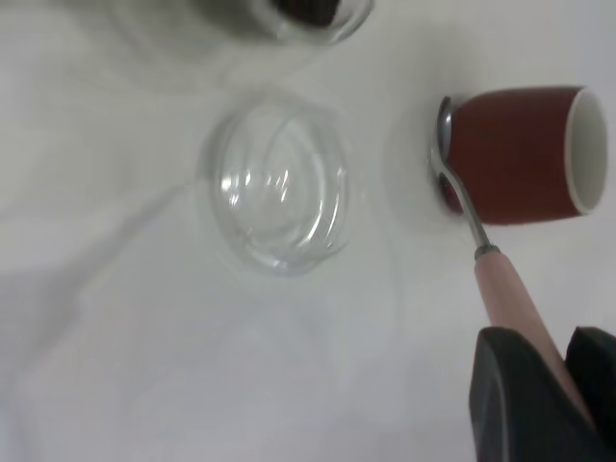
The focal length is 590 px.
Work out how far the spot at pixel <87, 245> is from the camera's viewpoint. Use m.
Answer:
0.233 m.
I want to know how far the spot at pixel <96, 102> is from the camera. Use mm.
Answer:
234 mm.
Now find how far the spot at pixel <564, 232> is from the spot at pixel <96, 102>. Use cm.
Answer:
47.7 cm.
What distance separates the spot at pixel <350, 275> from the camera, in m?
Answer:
0.346 m.
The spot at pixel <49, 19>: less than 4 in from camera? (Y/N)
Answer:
N.
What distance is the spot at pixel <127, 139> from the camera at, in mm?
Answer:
244 mm.
